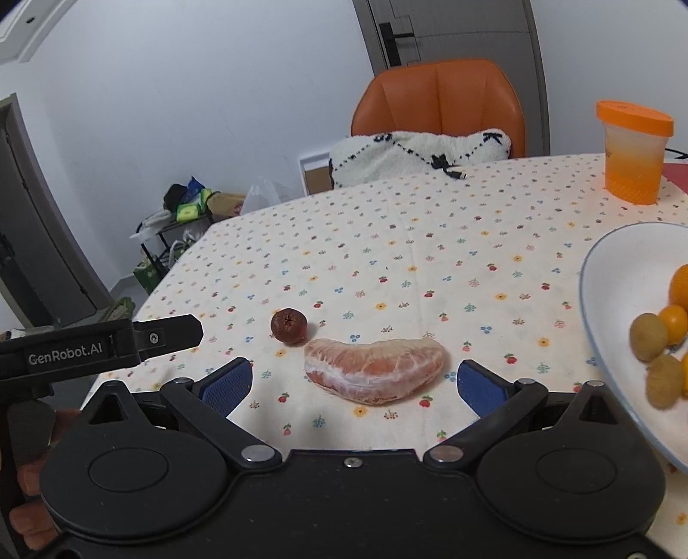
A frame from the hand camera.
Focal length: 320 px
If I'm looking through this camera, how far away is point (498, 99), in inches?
Roughly 24.6in.
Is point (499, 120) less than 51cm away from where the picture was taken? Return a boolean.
False
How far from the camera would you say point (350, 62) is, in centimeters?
Somewhere near 126.7cm.
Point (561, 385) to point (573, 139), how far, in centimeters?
152.2cm
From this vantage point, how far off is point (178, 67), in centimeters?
I'd say 125.2cm.
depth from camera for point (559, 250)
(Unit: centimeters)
Close to 22.8cm.
